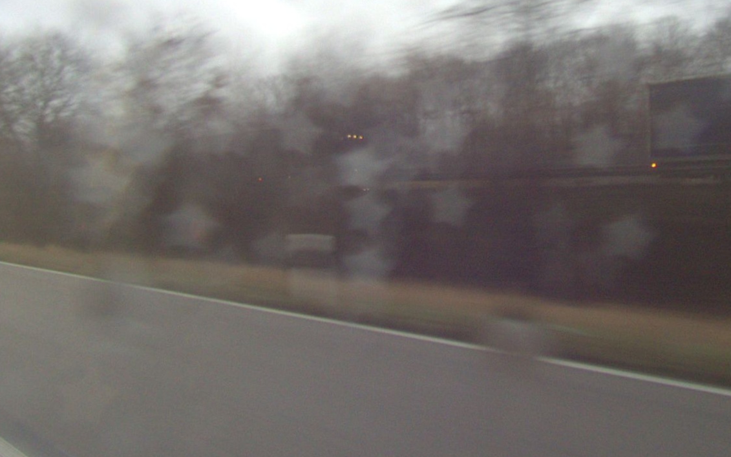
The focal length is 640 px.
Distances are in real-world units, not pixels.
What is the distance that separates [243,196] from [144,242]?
4.40 meters

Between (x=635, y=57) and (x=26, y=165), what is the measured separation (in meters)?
24.8

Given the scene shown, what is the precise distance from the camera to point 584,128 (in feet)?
36.9

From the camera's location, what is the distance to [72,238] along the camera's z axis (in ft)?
77.8

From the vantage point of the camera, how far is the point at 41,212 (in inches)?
1037

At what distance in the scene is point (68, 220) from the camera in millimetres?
23882

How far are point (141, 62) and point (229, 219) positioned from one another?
10.1 m

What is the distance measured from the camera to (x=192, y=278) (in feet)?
39.4

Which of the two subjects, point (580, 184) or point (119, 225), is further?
point (119, 225)

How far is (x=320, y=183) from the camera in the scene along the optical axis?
15.2m

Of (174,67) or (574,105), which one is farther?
(174,67)

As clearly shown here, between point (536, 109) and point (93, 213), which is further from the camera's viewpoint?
point (93, 213)

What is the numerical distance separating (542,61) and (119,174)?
14878 millimetres

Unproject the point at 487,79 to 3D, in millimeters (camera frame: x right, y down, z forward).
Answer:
(2971, -3497, 15283)

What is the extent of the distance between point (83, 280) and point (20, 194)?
17.9 metres

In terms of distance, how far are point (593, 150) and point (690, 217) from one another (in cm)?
198

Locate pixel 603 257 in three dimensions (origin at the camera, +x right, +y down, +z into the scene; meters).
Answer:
(4.04, 0.48, 10.71)

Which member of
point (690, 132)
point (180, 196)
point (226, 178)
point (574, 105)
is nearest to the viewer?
point (690, 132)

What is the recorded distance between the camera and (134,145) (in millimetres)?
24963

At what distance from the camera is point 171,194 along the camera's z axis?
19.3m

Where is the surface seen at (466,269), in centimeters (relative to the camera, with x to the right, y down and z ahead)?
(201, 77, 1274)

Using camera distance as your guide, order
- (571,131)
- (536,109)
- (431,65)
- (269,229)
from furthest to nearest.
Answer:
1. (269,229)
2. (431,65)
3. (536,109)
4. (571,131)

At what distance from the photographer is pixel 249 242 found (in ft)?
60.5
